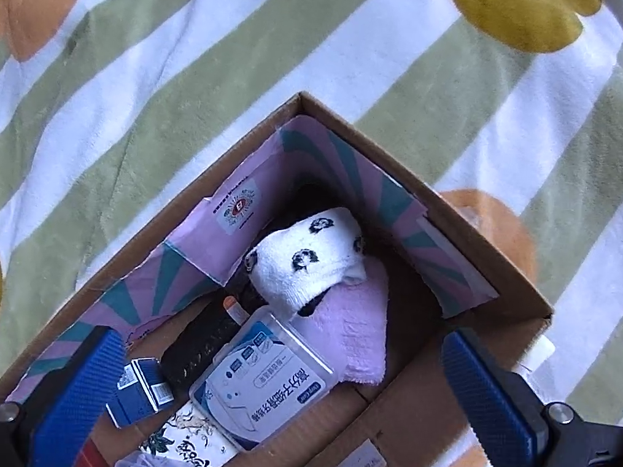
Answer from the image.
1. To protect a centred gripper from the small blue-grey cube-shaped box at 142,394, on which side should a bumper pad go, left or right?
left
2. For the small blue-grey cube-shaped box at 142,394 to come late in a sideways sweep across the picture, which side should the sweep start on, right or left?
right
